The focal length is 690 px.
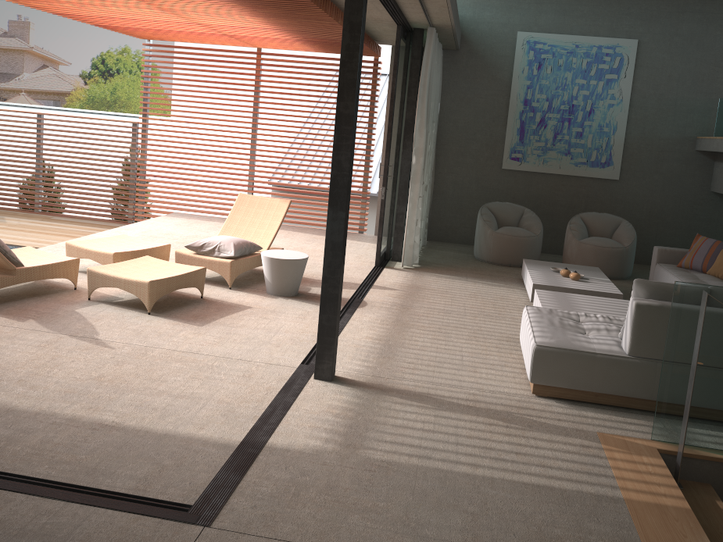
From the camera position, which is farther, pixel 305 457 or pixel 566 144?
pixel 566 144

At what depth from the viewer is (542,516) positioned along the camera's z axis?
3.29 m

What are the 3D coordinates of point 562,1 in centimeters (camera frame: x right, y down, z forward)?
(295, -396, 985)

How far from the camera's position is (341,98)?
431 cm

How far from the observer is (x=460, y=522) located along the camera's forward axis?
3.19 m

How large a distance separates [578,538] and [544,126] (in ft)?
26.3

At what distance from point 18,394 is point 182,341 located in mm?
1332

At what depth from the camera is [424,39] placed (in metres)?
9.33

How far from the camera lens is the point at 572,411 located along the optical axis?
455 cm

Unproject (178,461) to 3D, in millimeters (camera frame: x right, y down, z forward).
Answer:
(-909, 945, 3528)

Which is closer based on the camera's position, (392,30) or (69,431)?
(69,431)

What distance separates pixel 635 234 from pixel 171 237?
6.21m

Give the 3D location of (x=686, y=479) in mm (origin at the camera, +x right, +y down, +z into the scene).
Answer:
(1900, 1216, 4136)

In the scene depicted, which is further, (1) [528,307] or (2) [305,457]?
(1) [528,307]

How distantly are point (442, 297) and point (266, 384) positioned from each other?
3062 mm

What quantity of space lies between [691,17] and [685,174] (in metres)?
2.25

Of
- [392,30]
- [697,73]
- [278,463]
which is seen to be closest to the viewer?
[278,463]

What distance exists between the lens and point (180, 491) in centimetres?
327

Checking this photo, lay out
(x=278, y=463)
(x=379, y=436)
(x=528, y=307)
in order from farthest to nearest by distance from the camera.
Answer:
(x=528, y=307), (x=379, y=436), (x=278, y=463)

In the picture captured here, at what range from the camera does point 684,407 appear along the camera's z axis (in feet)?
13.7

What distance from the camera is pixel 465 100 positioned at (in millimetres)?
10342

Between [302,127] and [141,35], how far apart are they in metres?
2.81

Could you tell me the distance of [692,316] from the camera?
4051 mm
